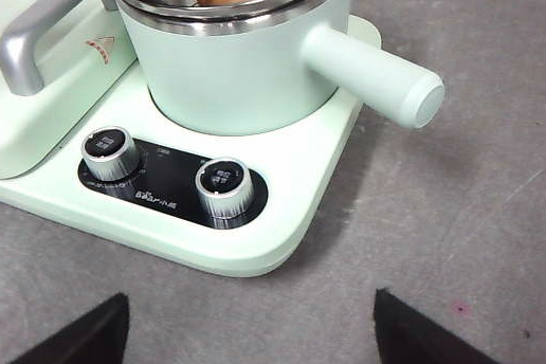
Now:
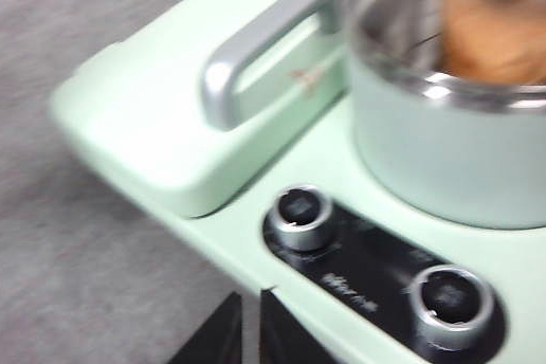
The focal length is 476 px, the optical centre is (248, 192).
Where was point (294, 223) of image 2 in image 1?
[101, 156]
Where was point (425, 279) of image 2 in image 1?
[203, 171]
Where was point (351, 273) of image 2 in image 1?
[154, 187]
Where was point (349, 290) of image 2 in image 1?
[154, 199]
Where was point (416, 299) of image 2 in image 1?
[198, 186]
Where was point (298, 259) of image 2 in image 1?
[112, 188]
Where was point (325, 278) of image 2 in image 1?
[135, 196]
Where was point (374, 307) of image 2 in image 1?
[174, 205]
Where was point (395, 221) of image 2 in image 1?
[187, 145]
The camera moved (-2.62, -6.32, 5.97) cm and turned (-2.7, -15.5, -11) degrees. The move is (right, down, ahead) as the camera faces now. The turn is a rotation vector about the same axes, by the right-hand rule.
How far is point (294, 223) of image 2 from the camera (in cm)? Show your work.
Same point in image 1: (101, 156)
Lens distortion: small
Without the rotation = (101, 156) rotated by (2.7, 15.5, 11) degrees = (244, 121)
Parallax in y = 121 - 223 = -102 px
Pixels from centre = 121 - 192 = -71 px
Depth = (focal length * move down - pixels from centre * move ahead) / parallax = (476 * (-6.32) - (-71) * 5.97) / (-102) = (-3008.32 - (-423.87)) / (-102) = -2584.45 / (-102) = 25.3 cm
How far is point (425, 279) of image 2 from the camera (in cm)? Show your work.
Same point in image 1: (203, 171)
Lens distortion: small
Without the rotation = (203, 171) rotated by (2.7, 15.5, 11) degrees = (339, 152)
Parallax in y = 152 - 279 = -127 px
Pixels from centre = 152 - 192 = -40 px
Depth = (focal length * move down - pixels from centre * move ahead) / parallax = (476 * (-6.32) - (-40) * 5.97) / (-127) = (-3008.32 - (-238.8)) / (-127) = -2769.52 / (-127) = 21.8 cm
